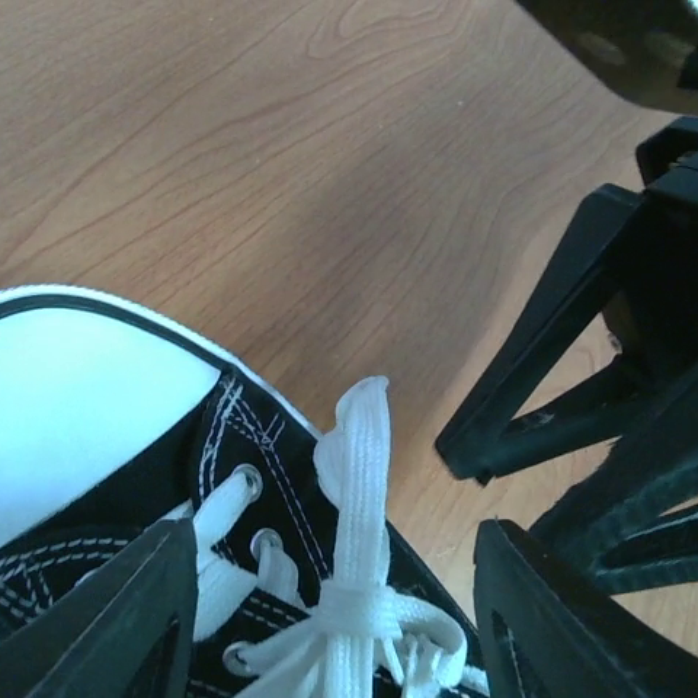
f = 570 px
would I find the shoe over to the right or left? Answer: left
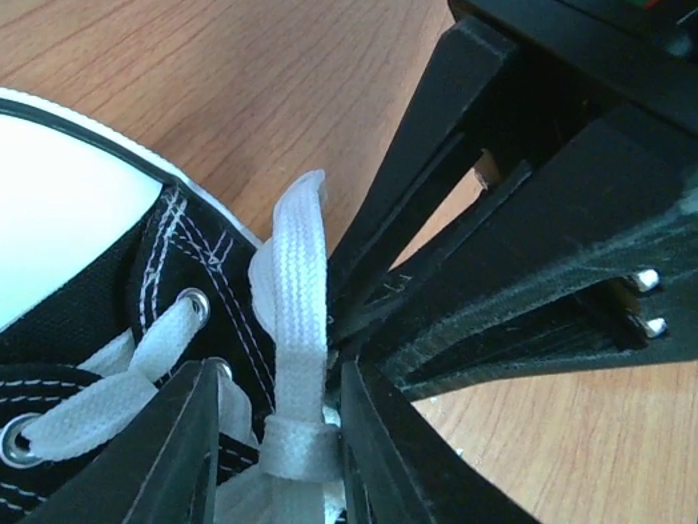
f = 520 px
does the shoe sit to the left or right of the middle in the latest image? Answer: left
